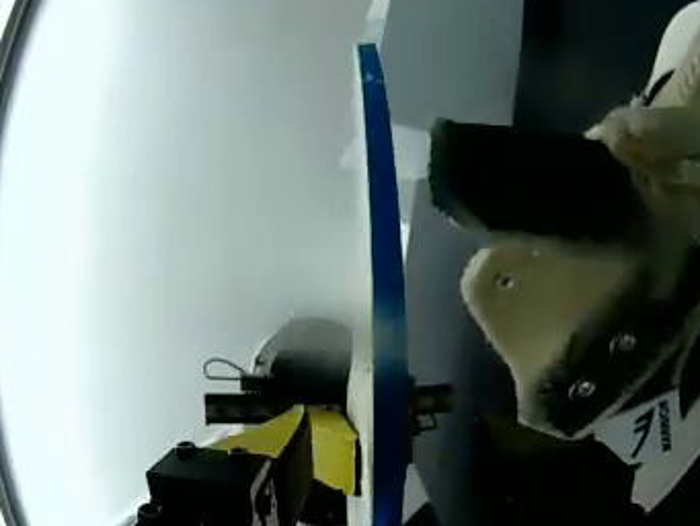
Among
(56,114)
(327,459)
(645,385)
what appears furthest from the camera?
(56,114)

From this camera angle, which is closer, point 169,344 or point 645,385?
point 645,385

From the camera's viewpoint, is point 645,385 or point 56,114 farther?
point 56,114

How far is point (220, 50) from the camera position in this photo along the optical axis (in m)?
1.45

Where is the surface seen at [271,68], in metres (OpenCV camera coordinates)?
(-0.298, -0.705, 1.464)

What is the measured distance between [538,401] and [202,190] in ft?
4.99

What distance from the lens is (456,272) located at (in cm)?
49.5

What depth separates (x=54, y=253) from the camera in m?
1.48

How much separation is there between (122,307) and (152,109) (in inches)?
29.46

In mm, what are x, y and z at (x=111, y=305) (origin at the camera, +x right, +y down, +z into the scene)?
(-925, 161, 1497)

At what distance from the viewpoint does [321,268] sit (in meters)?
1.53

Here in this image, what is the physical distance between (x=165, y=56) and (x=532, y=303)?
5.612 ft

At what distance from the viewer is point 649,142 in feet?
0.32

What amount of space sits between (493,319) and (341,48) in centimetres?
153.1

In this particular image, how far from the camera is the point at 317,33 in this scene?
1.46 m

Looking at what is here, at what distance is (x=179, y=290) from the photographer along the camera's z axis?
1504 mm

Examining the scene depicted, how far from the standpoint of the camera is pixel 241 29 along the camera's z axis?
144.6 cm
